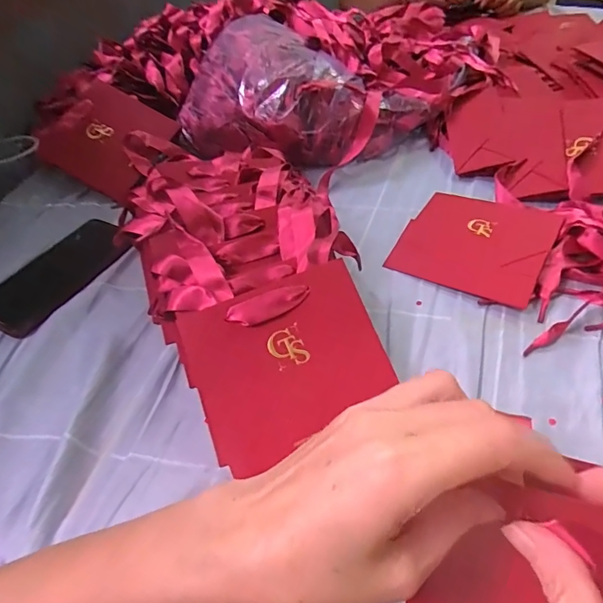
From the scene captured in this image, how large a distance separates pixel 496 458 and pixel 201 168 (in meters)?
0.432

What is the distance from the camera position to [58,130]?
56.9cm

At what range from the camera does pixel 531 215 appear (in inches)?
18.20

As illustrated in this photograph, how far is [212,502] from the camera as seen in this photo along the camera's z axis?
0.183 m

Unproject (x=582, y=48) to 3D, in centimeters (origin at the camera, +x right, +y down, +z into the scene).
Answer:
(38.0, -34.2, 58.5)

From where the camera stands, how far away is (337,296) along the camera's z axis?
34.4 cm

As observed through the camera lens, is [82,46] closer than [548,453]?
No

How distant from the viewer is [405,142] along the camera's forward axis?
62.5 centimetres

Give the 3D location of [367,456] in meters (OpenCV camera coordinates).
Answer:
(0.023, 0.053, 0.148)

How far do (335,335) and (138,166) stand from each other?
1.288 ft

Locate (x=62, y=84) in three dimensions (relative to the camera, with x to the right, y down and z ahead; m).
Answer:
(-0.333, -0.302, 0.602)

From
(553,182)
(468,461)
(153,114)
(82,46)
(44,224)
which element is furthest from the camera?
(82,46)

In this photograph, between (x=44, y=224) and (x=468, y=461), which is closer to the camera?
(x=468, y=461)

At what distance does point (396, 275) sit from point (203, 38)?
0.522 m

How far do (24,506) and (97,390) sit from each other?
0.308 feet

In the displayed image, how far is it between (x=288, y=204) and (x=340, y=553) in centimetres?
30.4

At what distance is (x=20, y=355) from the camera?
1.322ft

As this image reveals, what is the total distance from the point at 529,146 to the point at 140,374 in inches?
20.12

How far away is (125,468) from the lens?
0.320m

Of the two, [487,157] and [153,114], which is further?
[153,114]

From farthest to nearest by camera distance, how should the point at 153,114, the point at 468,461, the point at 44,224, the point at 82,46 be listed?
the point at 82,46 → the point at 153,114 → the point at 44,224 → the point at 468,461

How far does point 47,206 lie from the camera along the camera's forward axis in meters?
0.571

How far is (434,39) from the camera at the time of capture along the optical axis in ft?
2.177
